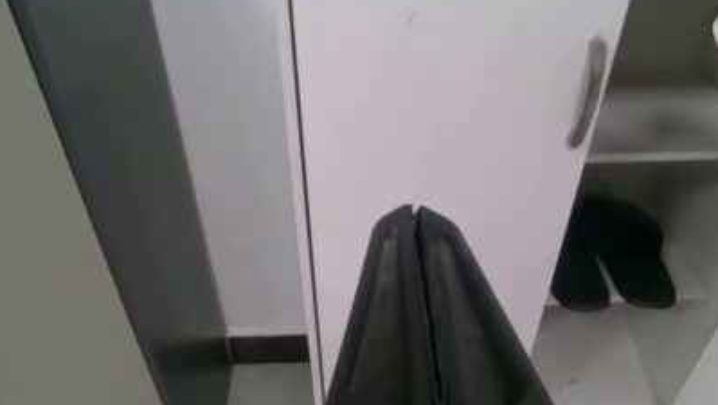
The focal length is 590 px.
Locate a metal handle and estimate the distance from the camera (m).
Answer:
[589, 90], 0.435 m

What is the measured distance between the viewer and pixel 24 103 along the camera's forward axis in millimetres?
434

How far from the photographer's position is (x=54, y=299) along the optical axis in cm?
54.6

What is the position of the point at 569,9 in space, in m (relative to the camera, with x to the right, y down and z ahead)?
(0.143, -0.130, 0.406)

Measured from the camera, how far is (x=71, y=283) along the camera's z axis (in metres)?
0.54

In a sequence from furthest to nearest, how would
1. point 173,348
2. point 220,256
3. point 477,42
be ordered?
point 220,256 > point 173,348 > point 477,42

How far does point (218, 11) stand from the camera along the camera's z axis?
65.5 centimetres

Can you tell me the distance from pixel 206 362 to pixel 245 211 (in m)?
0.22

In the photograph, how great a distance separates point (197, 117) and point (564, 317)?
23.51 inches

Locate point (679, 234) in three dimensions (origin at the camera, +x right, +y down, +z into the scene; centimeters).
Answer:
(40.2, 4.1, 72.4)

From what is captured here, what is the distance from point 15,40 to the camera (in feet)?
1.34

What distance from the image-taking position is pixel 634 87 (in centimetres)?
65.4

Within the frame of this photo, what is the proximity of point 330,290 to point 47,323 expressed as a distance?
279 mm

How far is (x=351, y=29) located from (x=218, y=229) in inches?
19.22

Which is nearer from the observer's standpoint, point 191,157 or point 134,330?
point 134,330

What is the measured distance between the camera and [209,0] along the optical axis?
25.54 inches

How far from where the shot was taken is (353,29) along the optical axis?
1.339ft

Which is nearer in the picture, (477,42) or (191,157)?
(477,42)
